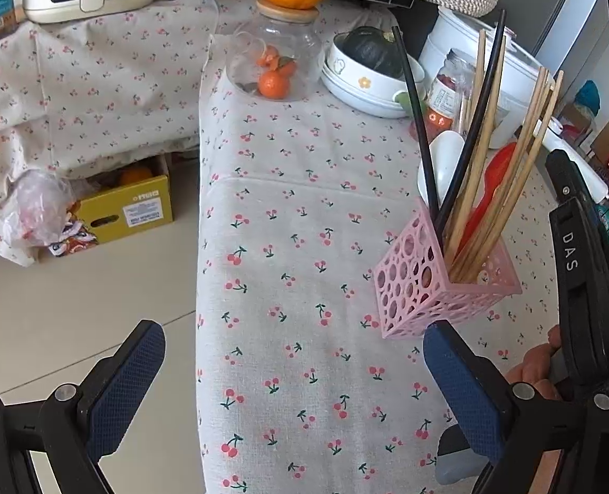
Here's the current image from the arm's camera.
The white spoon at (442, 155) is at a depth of 19.7 cm.
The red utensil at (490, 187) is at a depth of 21.9 cm.
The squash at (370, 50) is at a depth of 38.0 cm.
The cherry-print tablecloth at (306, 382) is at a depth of 22.5 cm.
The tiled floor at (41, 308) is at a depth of 44.8 cm.
